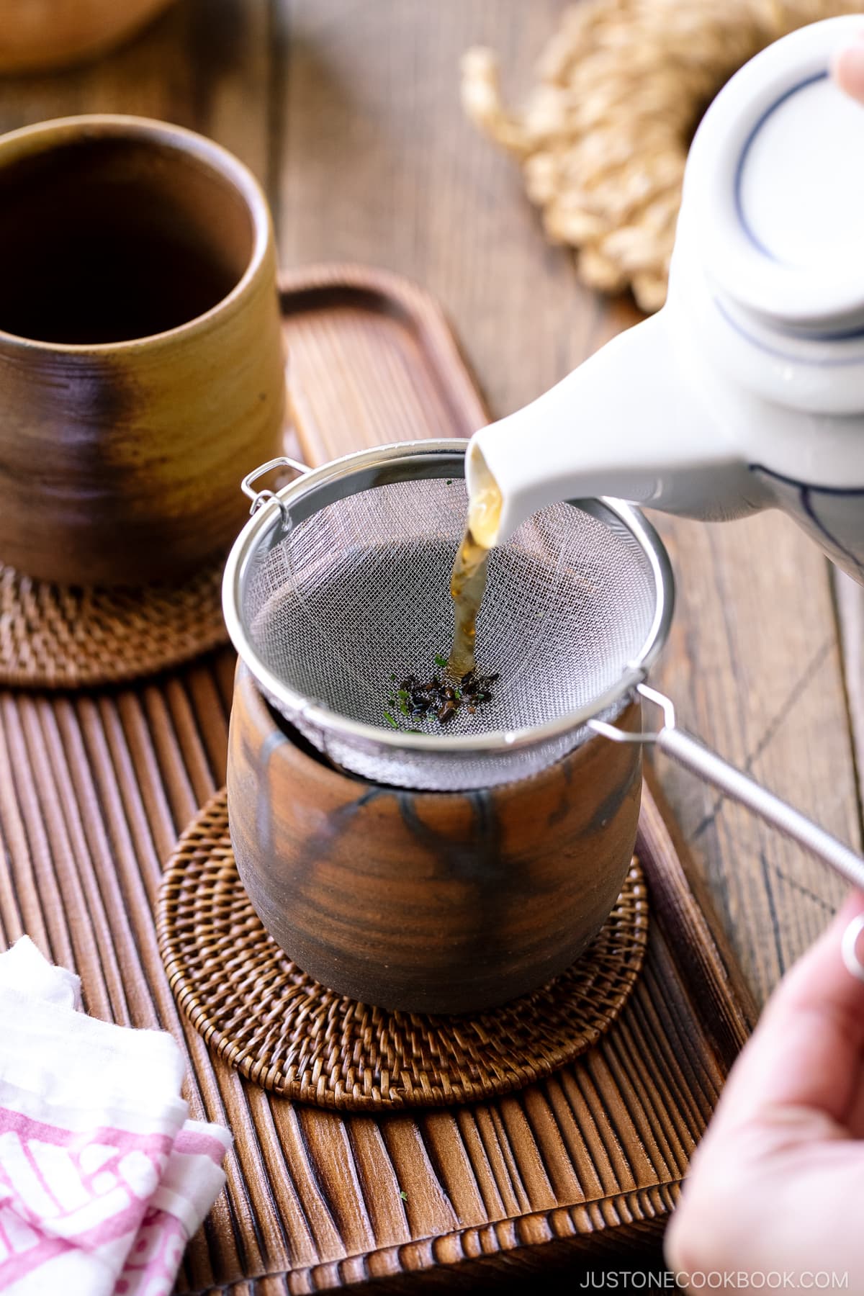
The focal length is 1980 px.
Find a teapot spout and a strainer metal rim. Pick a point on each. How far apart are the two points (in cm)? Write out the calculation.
Teapot spout: pixel (610, 440), depth ~ 35.1 cm
Strainer metal rim: pixel (385, 473), depth ~ 41.5 cm
Offset in the image plane ~ 4.1 cm
Depth offset = 41.5 - 35.1 = 6.4 cm
Straight-line distance = sqrt(offset in the image plane**2 + depth offset**2) = sqrt(4.1**2 + 6.4**2) = 7.6 cm
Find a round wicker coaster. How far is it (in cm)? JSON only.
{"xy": [351, 1032], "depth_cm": 39.7}
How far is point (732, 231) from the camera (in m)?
0.333
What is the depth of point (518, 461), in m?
0.355
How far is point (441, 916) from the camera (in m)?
0.367
